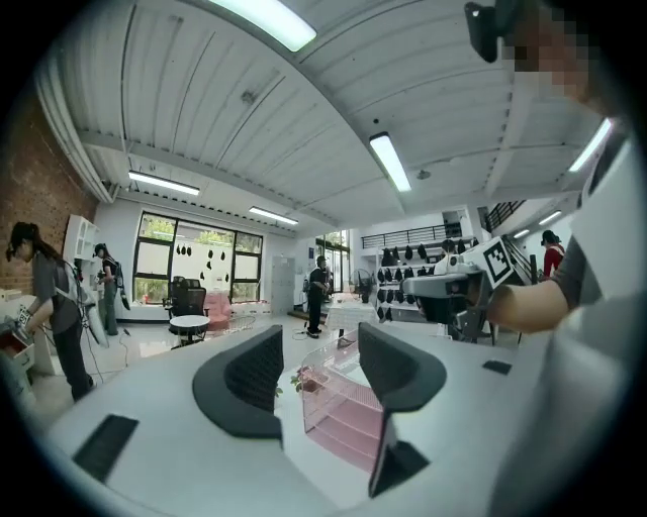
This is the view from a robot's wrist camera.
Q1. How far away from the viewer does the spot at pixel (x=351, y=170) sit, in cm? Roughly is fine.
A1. The range from the camera to the spot at pixel (x=351, y=170) is 224 cm.

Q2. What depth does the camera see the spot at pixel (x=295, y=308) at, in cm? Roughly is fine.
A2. Relative to the camera, the spot at pixel (x=295, y=308) sits at a depth of 500 cm.

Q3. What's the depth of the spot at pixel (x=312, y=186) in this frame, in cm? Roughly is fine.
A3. The range from the camera to the spot at pixel (x=312, y=186) is 274 cm.

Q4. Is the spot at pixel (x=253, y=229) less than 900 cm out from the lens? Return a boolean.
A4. true

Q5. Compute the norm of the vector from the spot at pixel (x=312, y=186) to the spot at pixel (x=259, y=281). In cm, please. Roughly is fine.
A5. The segment joining the spot at pixel (x=312, y=186) and the spot at pixel (x=259, y=281) has a length of 362 cm.

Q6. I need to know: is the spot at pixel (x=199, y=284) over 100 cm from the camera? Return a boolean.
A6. true

